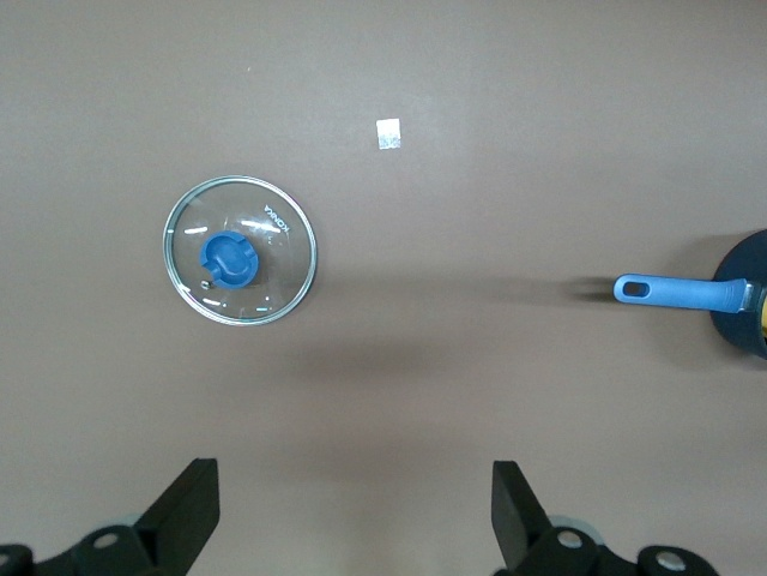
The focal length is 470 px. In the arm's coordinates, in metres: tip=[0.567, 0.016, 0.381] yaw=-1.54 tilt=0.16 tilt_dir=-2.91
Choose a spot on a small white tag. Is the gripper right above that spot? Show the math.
Small white tag: at (388, 135)
Spot straight below the gripper: (366, 262)
Gap right in the image: about 0.029 m
Gap up in the image: about 0.144 m
Image right, in the arm's axes = (cos(yaw), sin(yaw)) = (cos(-1.54), sin(-1.54)) = (0.031, -1.000)
Image up, in the arm's axes = (-sin(yaw), cos(yaw)) = (1.000, 0.031)
Move = gap right * image right + gap up * image up = 0.029 * (0.031, -1.000) + 0.144 * (1.000, 0.031) = (0.145, -0.025) m
Target = tip + move = (0.567, 0.016) + (0.145, -0.025) = (0.712, -0.009) m
Distance to move = sqrt(0.145^2 + (-0.025)^2) = 0.147 m
Lined up (within 0.02 m)? 0.147 >= 0.02, so no
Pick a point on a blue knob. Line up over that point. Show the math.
Blue knob: at (240, 250)
Spot straight below the gripper: (366, 262)
Gap right in the image: about -0.136 m
Gap up in the image: about 0.025 m
Image right, in the arm's axes = (cos(yaw), sin(yaw)) = (cos(-1.54), sin(-1.54)) = (0.031, -1.000)
Image up, in the arm's axes = (-sin(yaw), cos(yaw)) = (1.000, 0.031)
Move = gap right * image right + gap up * image up = -0.136 * (0.031, -1.000) + 0.025 * (1.000, 0.031) = (0.021, 0.137) m
Target = tip + move = (0.567, 0.016) + (0.021, 0.137) = (0.588, 0.153) m
Distance to move = sqrt(0.021^2 + 0.137^2) = 0.139 m
Lined up before the move (within 0.02 m)? 0.139 >= 0.02, so no
